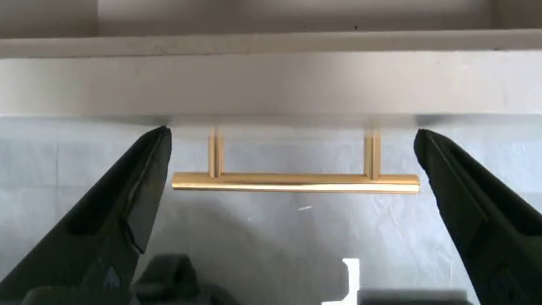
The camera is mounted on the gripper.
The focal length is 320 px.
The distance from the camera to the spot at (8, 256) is 72 centimetres.
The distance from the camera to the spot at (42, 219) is 71 centimetres.
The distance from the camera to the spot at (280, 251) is 65 centimetres.
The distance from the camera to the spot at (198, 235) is 67 centimetres.
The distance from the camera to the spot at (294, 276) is 65 centimetres.
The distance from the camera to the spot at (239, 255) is 67 centimetres.
